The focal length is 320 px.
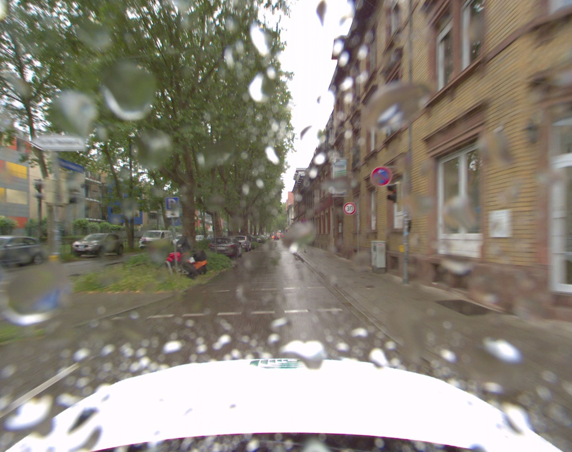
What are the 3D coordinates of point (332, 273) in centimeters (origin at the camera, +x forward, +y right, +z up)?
(1288, 184, -191)

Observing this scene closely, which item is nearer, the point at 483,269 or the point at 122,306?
the point at 483,269

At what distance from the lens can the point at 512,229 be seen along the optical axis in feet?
19.4

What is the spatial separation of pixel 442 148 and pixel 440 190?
115 centimetres

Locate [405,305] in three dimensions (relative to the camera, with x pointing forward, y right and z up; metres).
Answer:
(6.81, 2.50, -1.66)

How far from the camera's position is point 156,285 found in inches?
382

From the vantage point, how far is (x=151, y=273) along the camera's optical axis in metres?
11.3

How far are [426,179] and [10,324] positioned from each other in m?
9.88

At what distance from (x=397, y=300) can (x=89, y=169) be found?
7.99 m

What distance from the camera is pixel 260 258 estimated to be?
22074mm

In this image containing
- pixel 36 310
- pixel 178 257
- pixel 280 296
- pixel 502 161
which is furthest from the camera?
pixel 178 257

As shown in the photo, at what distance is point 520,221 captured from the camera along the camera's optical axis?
5.78m

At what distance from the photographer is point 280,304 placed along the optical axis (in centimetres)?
750

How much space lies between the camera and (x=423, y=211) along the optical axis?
934 cm

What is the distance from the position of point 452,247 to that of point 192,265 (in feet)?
26.0

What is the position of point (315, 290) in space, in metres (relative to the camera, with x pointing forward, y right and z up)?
(9.31, 0.83, -1.85)

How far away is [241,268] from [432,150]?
1002 centimetres

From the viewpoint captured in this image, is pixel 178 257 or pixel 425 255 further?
pixel 178 257

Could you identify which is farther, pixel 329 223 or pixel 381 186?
pixel 329 223

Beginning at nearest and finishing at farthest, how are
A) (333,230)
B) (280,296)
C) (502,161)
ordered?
(502,161) → (280,296) → (333,230)

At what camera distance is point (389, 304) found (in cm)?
707

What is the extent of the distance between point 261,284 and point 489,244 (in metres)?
6.46

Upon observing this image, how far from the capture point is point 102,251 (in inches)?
244
